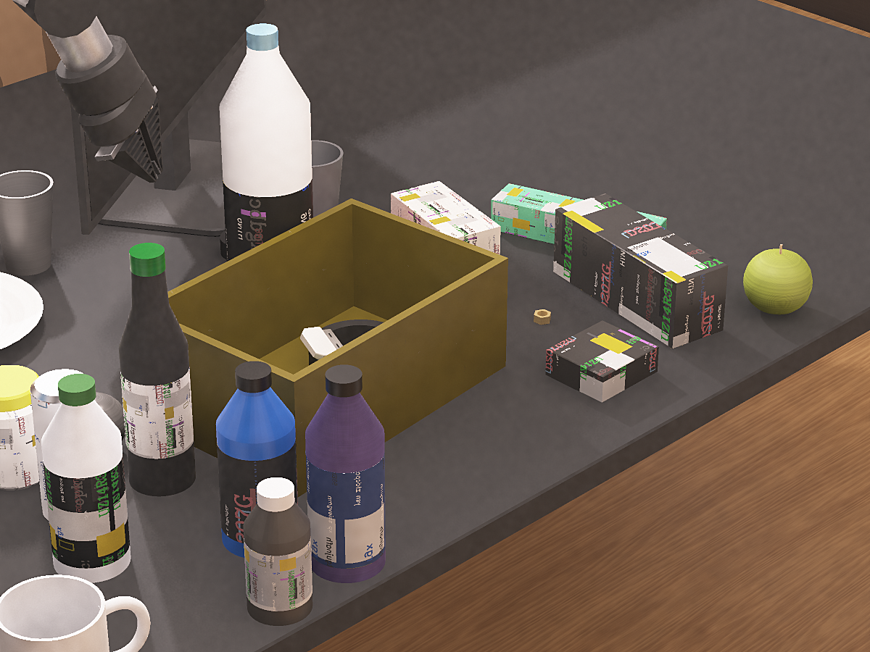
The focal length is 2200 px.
nearer the camera? the bottle at [346, 482] or the box at [602, 361]
1. the bottle
2. the box
1

Where along the depth axis is the surface at [35, 422], counting from the camera?
1. 4.36 m
2. 2.85 m
3. 6.65 m
4. 1.87 m
4

Is the nut at [542, 316] at less than 1 m from the camera?
1. Yes
2. No
2

Which sits further from the lens, the surface at [552, 283] or the surface at [776, 431]?
1. the surface at [552, 283]
2. the surface at [776, 431]
2

What depth does the camera see the surface at [467, 284] at?
1. 2.06 m
2. 0.49 m
3. 1.01 m
1

How far is the surface at [241, 172] from me, looking through this camera?
1. 4.43 m
2. 1.47 m
3. 3.07 m
4. 2.12 m
4

How far into the scene is the surface at [470, 350], counting from the camera?
1. 2.10 m
2. 0.97 m
1

What is the distance between the camera and the surface at [459, 275]?
1. 0.50 m
2. 0.24 m
3. 2.14 m
4. 1.03 m
3

